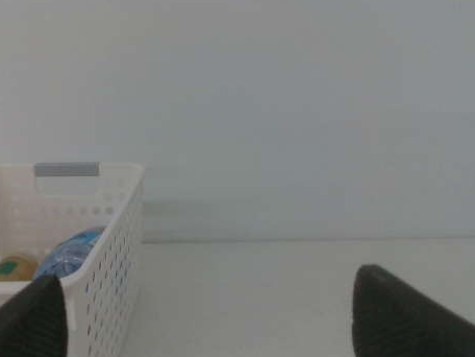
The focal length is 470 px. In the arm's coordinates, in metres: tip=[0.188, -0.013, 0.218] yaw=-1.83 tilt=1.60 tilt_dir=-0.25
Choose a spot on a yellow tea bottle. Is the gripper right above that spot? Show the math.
Yellow tea bottle: at (8, 270)
Going straight down, the gripper lands: below the picture
Error right in the picture: about -0.196 m
Error up in the picture: about 0.333 m
Picture right, in the arm's axes = (cos(yaw), sin(yaw)) = (cos(-1.83), sin(-1.83)) = (-0.256, -0.967)
Picture up, in the arm's axes = (-sin(yaw), cos(yaw)) = (0.967, -0.256)
Move = error right * picture right + error up * picture up = -0.196 * (-0.256, -0.967) + 0.333 * (0.967, -0.256) = (0.372, 0.104) m
Target = tip + move = (0.188, -0.013) + (0.372, 0.104) = (0.560, 0.091) m
Length of the move = sqrt(0.372^2 + 0.104^2) = 0.386 m
Lined up (within 0.02 m)? 0.386 >= 0.02, so no
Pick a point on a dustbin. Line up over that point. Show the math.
Dustbin: at (113, 257)
Going straight down, the gripper lands: below the picture
Error right in the picture: about -0.068 m
Error up in the picture: about 0.229 m
Picture right, in the arm's axes = (cos(yaw), sin(yaw)) = (cos(-1.83), sin(-1.83)) = (-0.256, -0.967)
Picture up, in the arm's axes = (-sin(yaw), cos(yaw)) = (0.967, -0.256)
Move = error right * picture right + error up * picture up = -0.068 * (-0.256, -0.967) + 0.229 * (0.967, -0.256) = (0.239, 0.007) m
Target = tip + move = (0.188, -0.013) + (0.239, 0.007) = (0.427, -0.006) m
Length of the move = sqrt(0.239^2 + 0.007^2) = 0.239 m
Lined up already (within 0.02 m)? 0.239 >= 0.02, so no
